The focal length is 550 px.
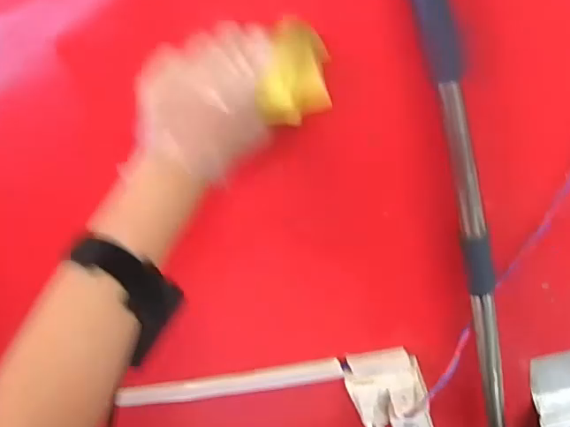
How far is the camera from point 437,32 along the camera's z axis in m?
0.35

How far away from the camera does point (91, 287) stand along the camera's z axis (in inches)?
11.87

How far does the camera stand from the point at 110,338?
298 millimetres

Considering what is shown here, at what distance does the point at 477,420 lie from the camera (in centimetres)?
65.7

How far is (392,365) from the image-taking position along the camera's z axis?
0.58 m

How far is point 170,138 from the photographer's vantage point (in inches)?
14.03

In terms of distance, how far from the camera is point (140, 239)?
0.36m

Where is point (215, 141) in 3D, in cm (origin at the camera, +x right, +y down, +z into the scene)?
(-4.6, -4.8, 35.6)

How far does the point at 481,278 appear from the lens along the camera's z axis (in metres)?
0.46

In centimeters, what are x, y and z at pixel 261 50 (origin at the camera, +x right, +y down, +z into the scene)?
(-1.7, -10.8, 34.9)

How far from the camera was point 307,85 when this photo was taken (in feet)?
1.18
